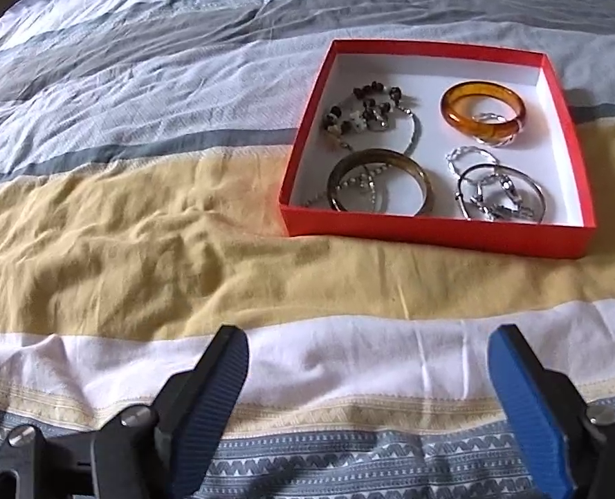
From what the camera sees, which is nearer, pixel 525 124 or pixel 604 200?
pixel 604 200

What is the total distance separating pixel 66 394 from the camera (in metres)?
0.229

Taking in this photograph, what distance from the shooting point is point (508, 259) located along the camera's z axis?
9.77 inches

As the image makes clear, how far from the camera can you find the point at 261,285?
0.267 metres

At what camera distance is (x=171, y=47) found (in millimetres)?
495

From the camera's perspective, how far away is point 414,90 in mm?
363

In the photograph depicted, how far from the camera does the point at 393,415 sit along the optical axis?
198 mm

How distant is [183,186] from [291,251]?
115 mm

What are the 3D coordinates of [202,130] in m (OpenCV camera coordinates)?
(-0.099, -0.107, 0.371)

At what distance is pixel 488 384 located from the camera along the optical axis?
0.199 metres

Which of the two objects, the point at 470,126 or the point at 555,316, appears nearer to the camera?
the point at 555,316

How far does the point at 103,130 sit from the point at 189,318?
25.2cm

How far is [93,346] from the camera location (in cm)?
25.3

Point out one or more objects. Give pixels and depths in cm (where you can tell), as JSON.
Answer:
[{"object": "dark beaded bracelet", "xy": [369, 113]}, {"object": "dark brown bangle", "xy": [380, 182]}, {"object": "amber bangle", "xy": [483, 110]}, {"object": "shallow red box", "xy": [434, 230], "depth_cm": 25.0}]

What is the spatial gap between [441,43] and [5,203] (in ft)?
1.500

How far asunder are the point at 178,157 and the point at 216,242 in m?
0.107

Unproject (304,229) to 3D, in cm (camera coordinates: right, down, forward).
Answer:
(-0.2, -1.3, 27.7)

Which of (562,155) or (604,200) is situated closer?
(604,200)
